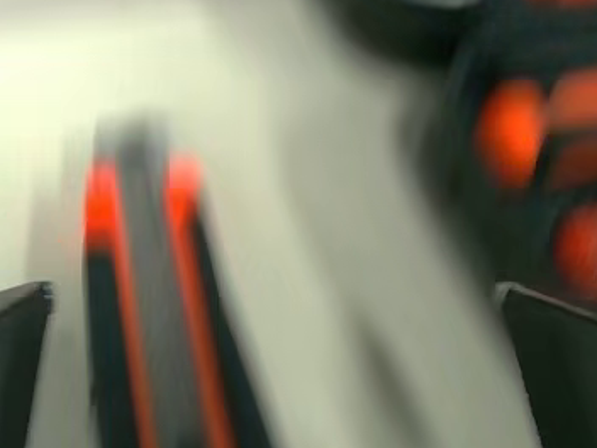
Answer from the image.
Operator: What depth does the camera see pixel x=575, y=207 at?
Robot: About 16.6cm
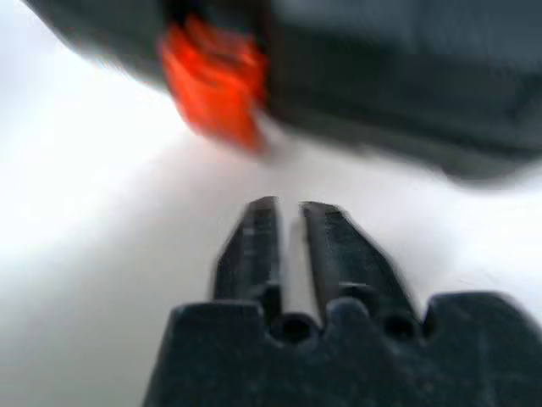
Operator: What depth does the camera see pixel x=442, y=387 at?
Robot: About 4.7cm
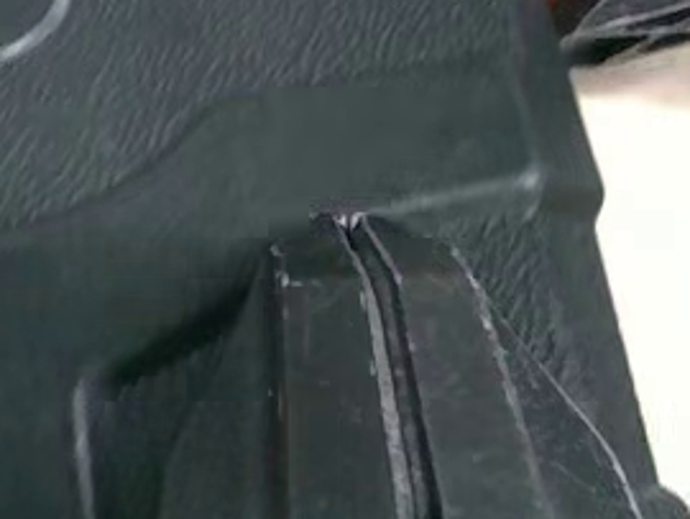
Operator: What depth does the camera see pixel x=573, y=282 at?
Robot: About 10.4cm
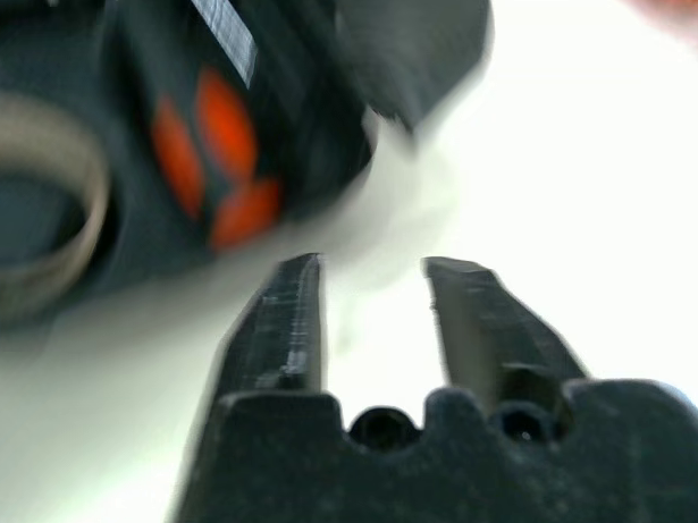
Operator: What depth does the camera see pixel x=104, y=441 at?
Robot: About 10.8cm
